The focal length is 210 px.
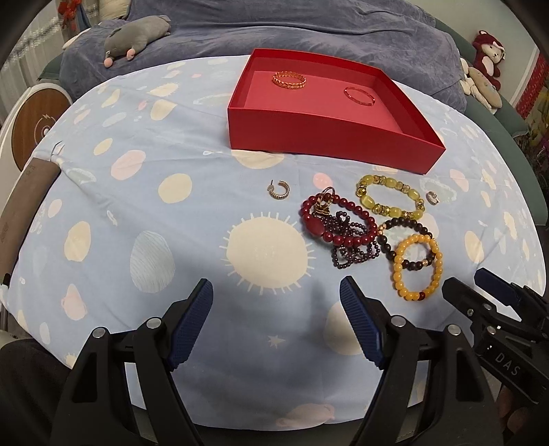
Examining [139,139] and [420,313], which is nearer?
[420,313]

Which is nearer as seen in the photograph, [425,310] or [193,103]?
[425,310]

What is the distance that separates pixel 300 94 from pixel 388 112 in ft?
0.50

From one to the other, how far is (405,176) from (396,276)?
127 millimetres

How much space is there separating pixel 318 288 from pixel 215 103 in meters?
0.26

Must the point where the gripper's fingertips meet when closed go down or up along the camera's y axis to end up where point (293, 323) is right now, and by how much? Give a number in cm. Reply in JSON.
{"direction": "down", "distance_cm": 3.4}

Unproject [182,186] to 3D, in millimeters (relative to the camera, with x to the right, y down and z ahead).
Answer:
(-86, -34, 180)

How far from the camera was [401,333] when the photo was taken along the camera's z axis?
0.205ft

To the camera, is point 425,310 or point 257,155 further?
point 257,155

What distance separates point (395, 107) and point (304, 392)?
0.38 meters

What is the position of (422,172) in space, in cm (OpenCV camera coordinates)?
(18.4, -6.3, 21.1)

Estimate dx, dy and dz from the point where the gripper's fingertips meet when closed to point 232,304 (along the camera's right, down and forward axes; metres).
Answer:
(-0.029, 0.021, 0.006)

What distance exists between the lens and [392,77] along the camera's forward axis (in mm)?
683

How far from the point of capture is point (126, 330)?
4.53 inches

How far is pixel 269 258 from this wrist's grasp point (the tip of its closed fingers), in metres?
0.03

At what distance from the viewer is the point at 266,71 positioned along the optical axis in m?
0.31

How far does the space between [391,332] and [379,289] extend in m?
0.09

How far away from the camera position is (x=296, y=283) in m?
0.15

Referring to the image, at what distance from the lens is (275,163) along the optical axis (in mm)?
195

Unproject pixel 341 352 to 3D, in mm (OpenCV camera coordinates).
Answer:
(47, 91, 124)

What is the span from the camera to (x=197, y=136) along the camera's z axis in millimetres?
212

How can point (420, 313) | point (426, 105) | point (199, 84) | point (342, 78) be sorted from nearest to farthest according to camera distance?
point (420, 313), point (199, 84), point (342, 78), point (426, 105)

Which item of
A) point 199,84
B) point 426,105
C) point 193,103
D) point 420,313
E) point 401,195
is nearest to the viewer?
point 420,313

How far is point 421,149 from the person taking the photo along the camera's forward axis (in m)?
0.18

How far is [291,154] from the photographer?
20.7 cm

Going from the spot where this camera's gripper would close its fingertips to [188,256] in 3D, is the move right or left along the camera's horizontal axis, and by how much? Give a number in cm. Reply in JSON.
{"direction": "left", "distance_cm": 6.5}

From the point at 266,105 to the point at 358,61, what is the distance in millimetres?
770
